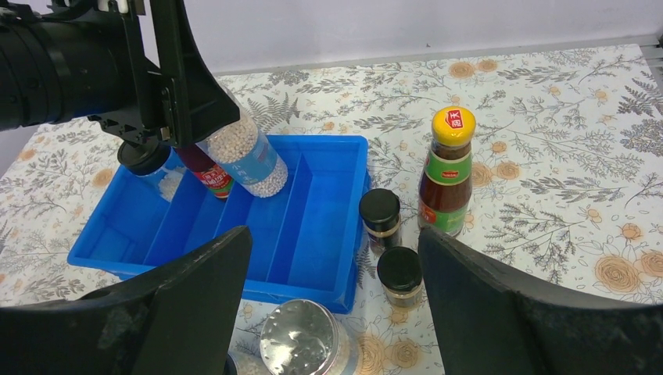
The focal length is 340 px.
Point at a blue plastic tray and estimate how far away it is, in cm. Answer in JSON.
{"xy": [141, 230], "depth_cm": 50.1}
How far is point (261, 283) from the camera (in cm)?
34.0
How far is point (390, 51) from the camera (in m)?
0.611
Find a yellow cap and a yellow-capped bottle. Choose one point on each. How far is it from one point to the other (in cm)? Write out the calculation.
Yellow cap: at (454, 121), depth ≈ 26.3 cm
Yellow-capped bottle: at (445, 187), depth ≈ 31.0 cm
Offset in the image plane ≈ 5.1 cm
Depth offset = 31.0 − 26.3 = 4.7 cm
Distance = √(offset in the image plane² + depth offset²) = √(5.1² + 4.7²) = 6.9 cm
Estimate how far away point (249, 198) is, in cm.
48.1
